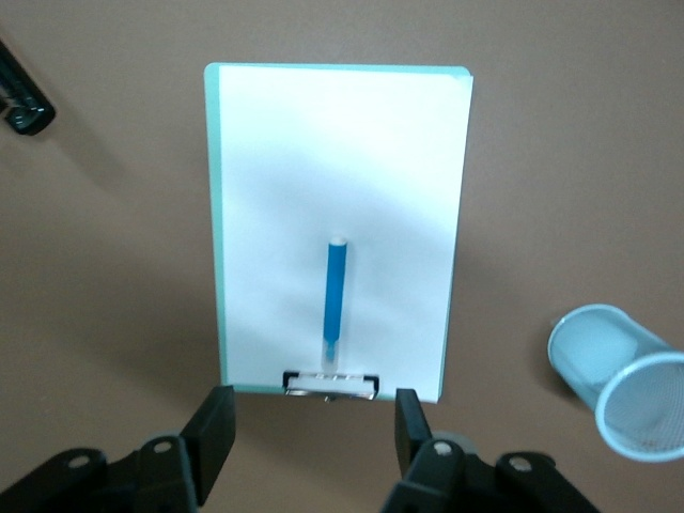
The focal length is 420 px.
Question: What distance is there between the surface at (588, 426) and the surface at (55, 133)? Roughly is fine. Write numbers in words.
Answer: fifty-eight centimetres

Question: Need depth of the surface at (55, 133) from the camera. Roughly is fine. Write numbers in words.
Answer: thirty-seven centimetres

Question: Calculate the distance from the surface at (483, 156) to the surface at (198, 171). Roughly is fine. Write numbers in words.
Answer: twenty-five centimetres

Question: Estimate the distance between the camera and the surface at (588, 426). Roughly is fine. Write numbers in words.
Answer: forty-one centimetres

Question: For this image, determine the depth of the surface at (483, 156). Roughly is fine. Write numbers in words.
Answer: thirty-five centimetres

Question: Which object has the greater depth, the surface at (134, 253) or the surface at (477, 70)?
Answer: the surface at (134, 253)

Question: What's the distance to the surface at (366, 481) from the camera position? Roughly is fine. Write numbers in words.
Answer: forty-four centimetres

